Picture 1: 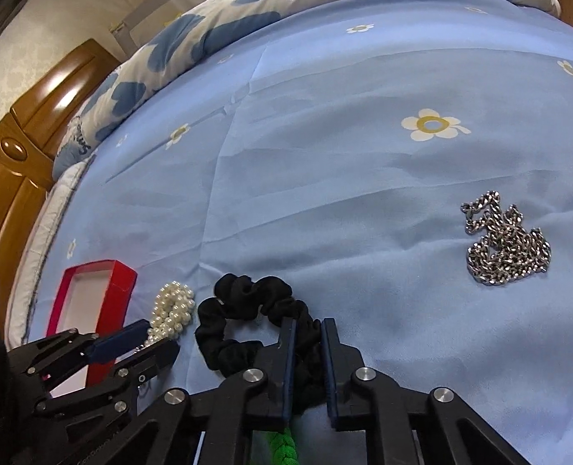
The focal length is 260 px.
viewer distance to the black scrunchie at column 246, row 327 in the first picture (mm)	142
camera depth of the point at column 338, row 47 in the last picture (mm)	296
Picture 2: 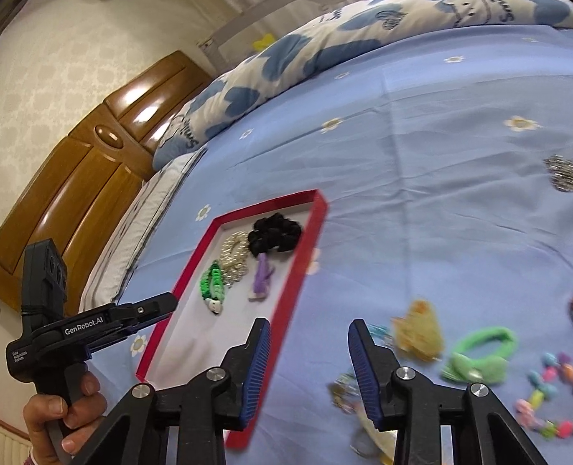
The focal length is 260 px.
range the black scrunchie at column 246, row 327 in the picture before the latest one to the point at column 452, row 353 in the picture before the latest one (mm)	112
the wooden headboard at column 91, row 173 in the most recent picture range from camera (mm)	911
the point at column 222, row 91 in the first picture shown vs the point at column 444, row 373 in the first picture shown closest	point at column 444, row 373 in the first picture shown
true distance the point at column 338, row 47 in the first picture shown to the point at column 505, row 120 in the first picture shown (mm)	257
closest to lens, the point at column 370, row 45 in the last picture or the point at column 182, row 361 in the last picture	point at column 182, row 361 in the last picture
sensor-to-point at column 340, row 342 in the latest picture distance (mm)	191
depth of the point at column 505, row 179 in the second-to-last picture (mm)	117
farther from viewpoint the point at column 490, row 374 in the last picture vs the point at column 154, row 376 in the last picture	point at column 154, row 376 in the last picture
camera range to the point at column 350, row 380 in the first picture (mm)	73
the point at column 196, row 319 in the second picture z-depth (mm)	323
